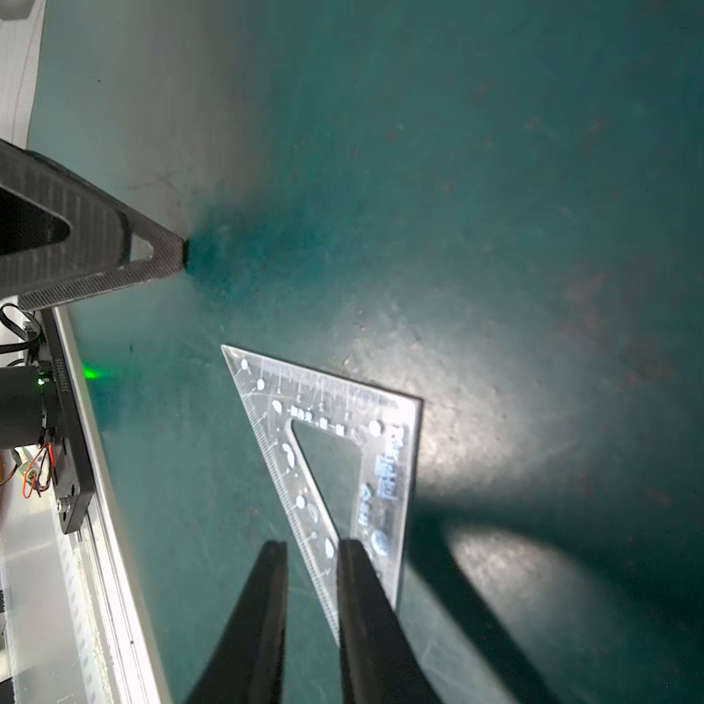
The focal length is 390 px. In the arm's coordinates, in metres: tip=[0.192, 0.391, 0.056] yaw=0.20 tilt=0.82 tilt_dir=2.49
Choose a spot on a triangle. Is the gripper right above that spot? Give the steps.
Triangle: pixel (390, 462)
Going straight down, the gripper lands at: (327, 553)
Error right in the picture ~ 0.020 m
Error up in the picture ~ 0.025 m
Picture right, in the arm's axes = (cos(yaw), sin(yaw)) = (cos(0.20), sin(0.20)) = (0.980, 0.199)
Picture up, in the arm's axes = (-sin(yaw), cos(yaw)) = (-0.199, 0.980)
Move = error right * picture right + error up * picture up = 0.020 * (0.980, 0.199) + 0.025 * (-0.199, 0.980) = (0.015, 0.028) m
Target = tip + move = (0.192, 0.391) + (0.015, 0.028) = (0.207, 0.419) m
Distance to move = sqrt(0.015**2 + 0.028**2) = 0.032 m
Lined up (within 0.02 m)? 0.032 >= 0.02, so no
